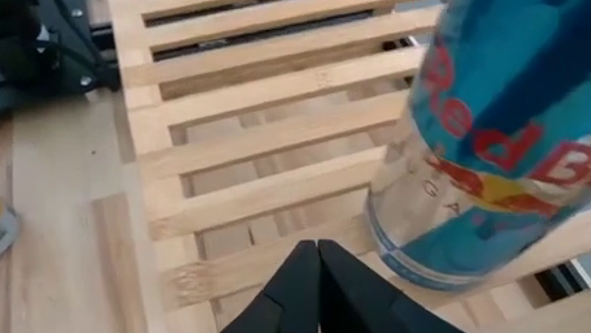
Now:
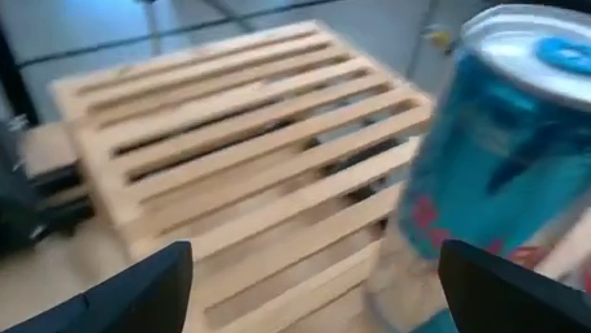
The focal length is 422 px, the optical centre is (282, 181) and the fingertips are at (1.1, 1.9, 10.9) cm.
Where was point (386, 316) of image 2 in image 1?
[382, 222]
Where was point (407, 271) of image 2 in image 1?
[414, 168]
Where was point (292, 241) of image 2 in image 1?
[309, 119]
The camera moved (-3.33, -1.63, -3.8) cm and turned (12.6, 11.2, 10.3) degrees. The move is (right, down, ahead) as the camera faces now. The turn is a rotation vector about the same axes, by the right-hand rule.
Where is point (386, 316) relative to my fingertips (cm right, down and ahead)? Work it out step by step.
In image 1: (382, 222)
Lens distortion: small
Without the rotation = (382, 222) rotated by (-12.6, -11.2, -10.3) degrees = (314, 305)
Parallax in x = 314 - 386 = -72 px
Pixels from centre = 314 - 282 = 32 px
Depth = (focal length × move right - pixels from centre × move ahead) / parallax = (422 × (-3.33) - 32 × (-3.8)) / (-72) = (-1405.26 - (-121.6)) / (-72) = -1283.66 / (-72) = 17.8 cm
Right of the camera = (x - centre x) × depth / focal length = (386 - 282) × 17.8 / 422 = 4.4 cm
Down from the camera = (y - centre y) × depth / focal length = (316 - 181) × 17.8 / 422 = 5.7 cm
From the fingertips = (right, down, depth) - fingertips = (4.4, 5.7, 17.8) - (1.1, 1.9, 10.9) = (3.3, 3.8, 6.9) cm
Between the fingers? no
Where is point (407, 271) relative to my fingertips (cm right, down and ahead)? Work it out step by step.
In image 1: (414, 168)
Lens distortion: small
Without the rotation = (414, 168) rotated by (-12.6, -11.2, -10.3) degrees = (333, 245)
Parallax in x = 333 - 407 = -74 px
Pixels from centre = 333 - 282 = 51 px
Depth = (focal length × move right - pixels from centre × move ahead) / parallax = (422 × (-3.33) - 51 × (-3.8)) / (-74) = (-1405.26 - (-193.8)) / (-74) = -1211.46 / (-74) = 16.4 cm
Right of the camera = (x - centre x) × depth / focal length = (407 - 282) × 16.4 / 422 = 4.9 cm
Down from the camera = (y - centre y) × depth / focal length = (271 - 181) × 16.4 / 422 = 3.5 cm
From the fingertips = (right, down, depth) - fingertips = (4.9, 3.5, 16.4) - (1.1, 1.9, 10.9) = (3.8, 1.6, 5.5) cm
Between the fingers? no
